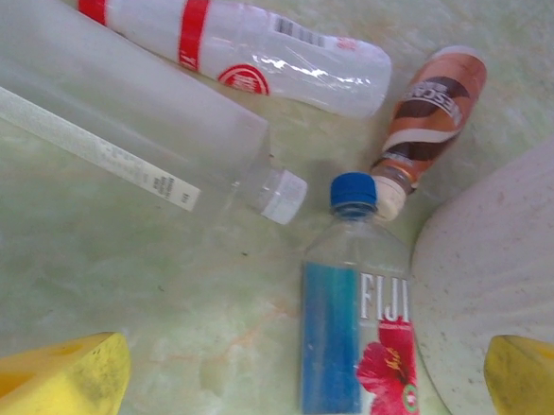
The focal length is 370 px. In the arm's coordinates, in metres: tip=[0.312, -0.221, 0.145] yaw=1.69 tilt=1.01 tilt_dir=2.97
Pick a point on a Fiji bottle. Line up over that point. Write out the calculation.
Fiji bottle: pixel (359, 338)
Going straight down, the gripper lands at: (209, 358)
Error right in the image ~ 0.066 m
Error up in the image ~ 0.010 m
Image right, in the arm's axes = (cos(yaw), sin(yaw)) = (cos(1.69), sin(1.69)) = (-0.119, 0.993)
Image up, in the arm's axes = (-sin(yaw), cos(yaw)) = (-0.993, -0.119)
Move = error right * image right + error up * image up = 0.066 * (-0.119, 0.993) + 0.010 * (-0.993, -0.119) = (-0.018, 0.064) m
Target = tip + move = (0.312, -0.221) + (-0.018, 0.064) = (0.294, -0.157) m
Length of the move = sqrt((-0.018)**2 + 0.064**2) = 0.066 m
Lined up to begin with (within 0.02 m)? 0.066 >= 0.02, so no
